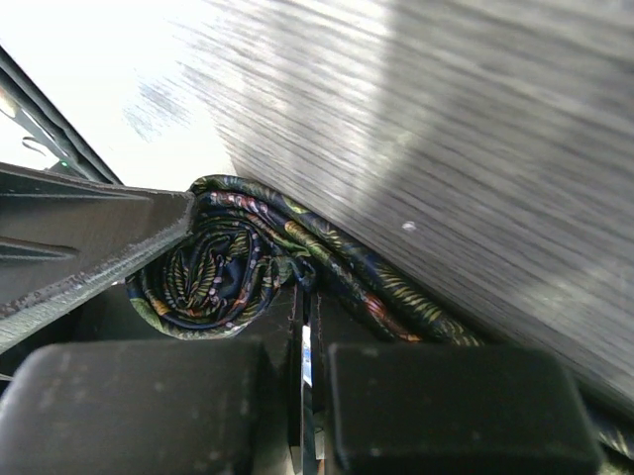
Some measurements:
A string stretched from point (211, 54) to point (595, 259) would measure 8.1 cm.
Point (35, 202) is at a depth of 12.2 cm.
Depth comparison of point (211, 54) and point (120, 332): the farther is point (120, 332).
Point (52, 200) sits 12.2 cm from the camera.
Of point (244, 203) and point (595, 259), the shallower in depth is point (595, 259).
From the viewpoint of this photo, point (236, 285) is 14.5 cm away.
